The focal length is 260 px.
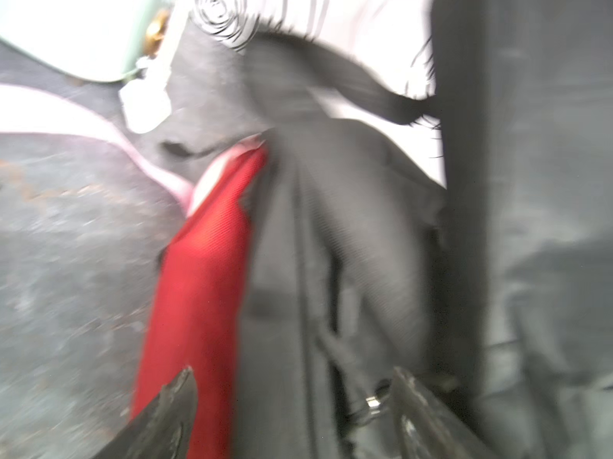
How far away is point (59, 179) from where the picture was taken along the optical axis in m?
0.164

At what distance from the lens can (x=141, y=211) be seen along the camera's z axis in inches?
7.62

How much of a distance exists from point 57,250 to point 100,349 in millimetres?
62

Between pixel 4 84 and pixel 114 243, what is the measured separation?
12.1 cm

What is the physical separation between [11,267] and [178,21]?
0.173 m

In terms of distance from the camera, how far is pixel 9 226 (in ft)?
0.453

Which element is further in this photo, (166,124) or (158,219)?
(166,124)

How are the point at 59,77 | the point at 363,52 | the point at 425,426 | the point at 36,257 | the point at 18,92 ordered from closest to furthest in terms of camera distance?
the point at 425,426 → the point at 36,257 → the point at 18,92 → the point at 59,77 → the point at 363,52

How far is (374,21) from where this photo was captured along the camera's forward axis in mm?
420

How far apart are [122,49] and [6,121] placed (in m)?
0.088

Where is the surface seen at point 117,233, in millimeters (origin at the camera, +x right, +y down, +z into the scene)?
(-134, 2, 176)

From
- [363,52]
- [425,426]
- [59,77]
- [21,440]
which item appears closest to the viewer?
[425,426]

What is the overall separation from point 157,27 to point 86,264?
0.175 metres

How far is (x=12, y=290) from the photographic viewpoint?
0.425 feet

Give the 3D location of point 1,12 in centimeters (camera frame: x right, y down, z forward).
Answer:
(-18.9, -12.6, 15.1)

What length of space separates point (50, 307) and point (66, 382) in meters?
0.040

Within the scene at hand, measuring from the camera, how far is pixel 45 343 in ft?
0.429

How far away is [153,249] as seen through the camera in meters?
0.189

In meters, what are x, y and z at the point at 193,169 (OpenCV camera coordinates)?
(-0.108, -0.054, 0.242)

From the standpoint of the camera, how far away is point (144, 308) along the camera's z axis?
6.69 inches

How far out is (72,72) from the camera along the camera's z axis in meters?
0.183

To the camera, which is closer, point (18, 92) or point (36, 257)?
point (36, 257)

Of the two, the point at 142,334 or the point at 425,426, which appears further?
the point at 142,334
